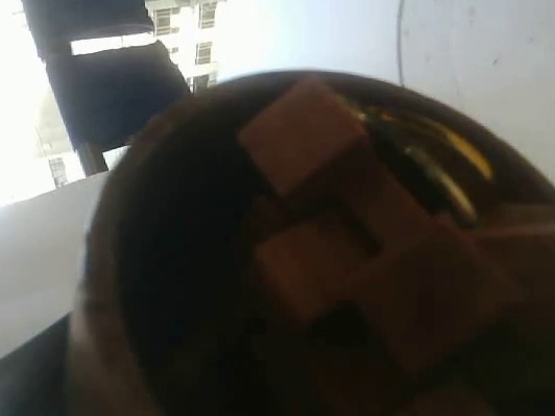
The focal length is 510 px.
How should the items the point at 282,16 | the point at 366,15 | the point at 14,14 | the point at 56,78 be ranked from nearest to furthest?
the point at 366,15 → the point at 282,16 → the point at 56,78 → the point at 14,14

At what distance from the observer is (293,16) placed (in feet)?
1.573

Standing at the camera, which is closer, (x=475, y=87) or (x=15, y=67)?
(x=475, y=87)

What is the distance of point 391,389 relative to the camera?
0.071m

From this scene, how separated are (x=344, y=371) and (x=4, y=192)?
3162 mm

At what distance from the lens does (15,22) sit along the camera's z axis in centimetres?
245.7

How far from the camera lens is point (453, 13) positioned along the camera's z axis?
0.306m

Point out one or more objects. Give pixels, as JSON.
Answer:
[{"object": "brown cup", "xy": [148, 263]}]

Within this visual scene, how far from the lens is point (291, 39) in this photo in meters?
0.498

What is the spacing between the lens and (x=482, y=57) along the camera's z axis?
0.298 m

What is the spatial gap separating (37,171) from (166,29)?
44.09 inches

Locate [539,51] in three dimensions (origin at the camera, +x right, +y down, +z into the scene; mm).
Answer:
(136, -81, 264)

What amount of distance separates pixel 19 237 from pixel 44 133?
2474 millimetres

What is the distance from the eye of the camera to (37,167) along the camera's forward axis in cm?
286.1

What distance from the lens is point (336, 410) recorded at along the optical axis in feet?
0.230

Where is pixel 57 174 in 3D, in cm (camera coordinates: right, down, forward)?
(-123.7, -19.0, 291.9)

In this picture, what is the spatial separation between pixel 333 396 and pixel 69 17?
4.713 ft

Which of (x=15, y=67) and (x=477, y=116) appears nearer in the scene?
(x=477, y=116)
